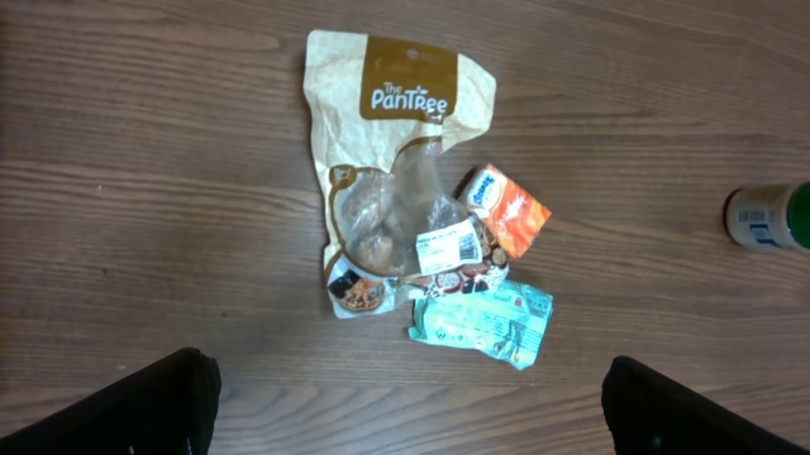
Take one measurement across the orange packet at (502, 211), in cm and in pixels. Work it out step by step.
Actual size ~ 8.0 cm
Edges: (465, 180), (534, 238)
Size in the image = sqrt((534 - 465)**2 + (238 - 180)**2) = 90 px
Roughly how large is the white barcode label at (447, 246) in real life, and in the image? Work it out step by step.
Actual size ~ 4.8 cm
Edges: (418, 255), (479, 238)
Size in the image = sqrt((479 - 418)**2 + (255 - 238)**2) = 63 px
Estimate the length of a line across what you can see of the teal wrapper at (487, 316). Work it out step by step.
Actual size ~ 10.6 cm
Edges: (425, 299), (545, 333)
Size in the image = sqrt((545 - 425)**2 + (333 - 299)**2) = 125 px
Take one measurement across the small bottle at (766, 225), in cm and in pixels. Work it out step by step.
Actual size ~ 6.4 cm
Edges: (766, 186), (766, 249)
Size in the image = 249 - 186 = 63 px
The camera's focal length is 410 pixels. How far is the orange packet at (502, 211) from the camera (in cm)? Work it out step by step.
Depth = focal length * actual size / size in the image = 410 * 8.0 / 90 = 36.4 cm
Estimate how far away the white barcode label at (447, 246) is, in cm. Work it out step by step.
Depth = focal length * actual size / size in the image = 410 * 4.8 / 63 = 31.2 cm
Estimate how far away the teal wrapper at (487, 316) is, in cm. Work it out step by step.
Depth = focal length * actual size / size in the image = 410 * 10.6 / 125 = 34.8 cm
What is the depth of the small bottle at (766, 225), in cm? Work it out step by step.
Depth = focal length * actual size / size in the image = 410 * 6.4 / 63 = 41.7 cm
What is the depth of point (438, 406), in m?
0.363
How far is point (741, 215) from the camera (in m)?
0.426
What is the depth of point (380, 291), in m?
0.325
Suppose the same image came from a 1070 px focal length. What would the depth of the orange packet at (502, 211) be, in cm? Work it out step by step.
Depth = focal length * actual size / size in the image = 1070 * 8.0 / 90 = 95.1 cm
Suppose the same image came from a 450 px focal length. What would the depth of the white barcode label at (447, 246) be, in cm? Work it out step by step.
Depth = focal length * actual size / size in the image = 450 * 4.8 / 63 = 34.3 cm
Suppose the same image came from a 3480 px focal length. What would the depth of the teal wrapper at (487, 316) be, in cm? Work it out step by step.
Depth = focal length * actual size / size in the image = 3480 * 10.6 / 125 = 295.1 cm
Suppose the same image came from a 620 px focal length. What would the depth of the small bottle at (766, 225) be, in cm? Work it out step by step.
Depth = focal length * actual size / size in the image = 620 * 6.4 / 63 = 63.0 cm
